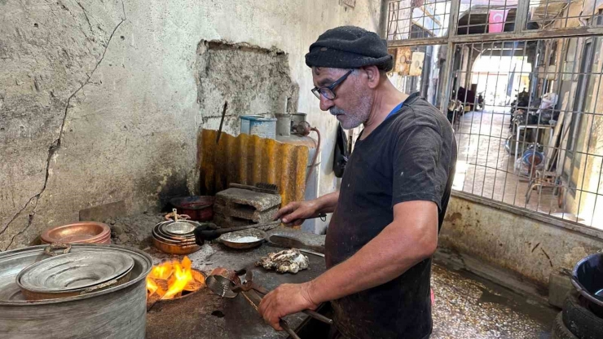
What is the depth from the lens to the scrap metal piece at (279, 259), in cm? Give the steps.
Edge pixels: (256, 262), (309, 262)
True size parallel to the image plane: about 36.4 cm
Size in the image = 309 - 256 = 53 px
Focal length: about 390 px
Distance = focal length * true size / size in the image = 390 * 36.4 / 53 = 267.8 cm
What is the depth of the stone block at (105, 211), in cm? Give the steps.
Edge pixels: (78, 219), (126, 208)
True size parallel to the image plane: about 39.9 cm
Size in the image = sqrt((126 - 78)^2 + (219 - 208)^2) = 49 px
Distance = focal length * true size / size in the image = 390 * 39.9 / 49 = 317.6 cm
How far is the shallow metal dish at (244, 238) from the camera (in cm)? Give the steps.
Edge pixels: (218, 243), (266, 235)
True size parallel to the image plane: about 37.1 cm
Size in the image = sqrt((266 - 218)^2 + (243 - 235)^2) = 49 px
Distance = focal length * true size / size in the image = 390 * 37.1 / 49 = 295.3 cm
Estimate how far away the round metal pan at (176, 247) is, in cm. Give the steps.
Edge pixels: (152, 241), (201, 247)
True size parallel to the image plane: about 35.7 cm
Size in the image = sqrt((201 - 152)^2 + (247 - 241)^2) = 49 px
Distance = focal length * true size / size in the image = 390 * 35.7 / 49 = 284.1 cm
